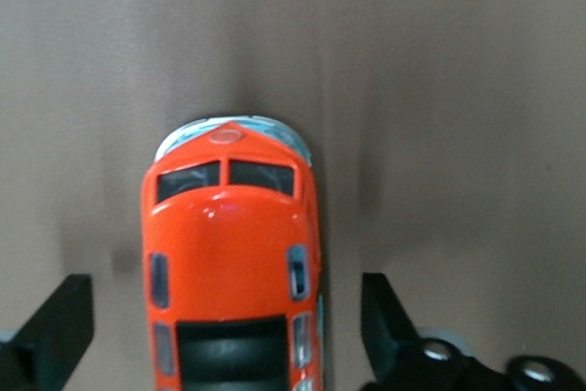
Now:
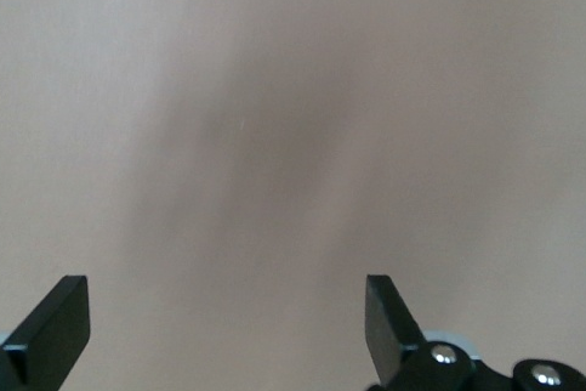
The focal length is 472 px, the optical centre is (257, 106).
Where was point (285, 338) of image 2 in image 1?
out of view
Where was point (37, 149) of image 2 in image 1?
out of view
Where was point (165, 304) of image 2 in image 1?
out of view
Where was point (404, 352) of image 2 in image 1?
on the gripper
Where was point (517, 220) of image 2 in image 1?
out of view
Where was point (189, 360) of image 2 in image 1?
out of view
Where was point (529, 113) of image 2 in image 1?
out of view
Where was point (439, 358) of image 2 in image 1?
on the gripper
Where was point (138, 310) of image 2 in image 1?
out of view
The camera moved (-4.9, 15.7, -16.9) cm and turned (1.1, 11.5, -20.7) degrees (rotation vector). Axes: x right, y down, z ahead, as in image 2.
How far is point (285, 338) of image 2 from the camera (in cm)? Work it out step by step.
In image 1: out of view, so can't triangulate
Depth by eye ≈ 37.1 cm
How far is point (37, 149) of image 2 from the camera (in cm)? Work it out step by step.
In image 1: out of view, so can't triangulate
Depth by eye ≈ 32.3 cm
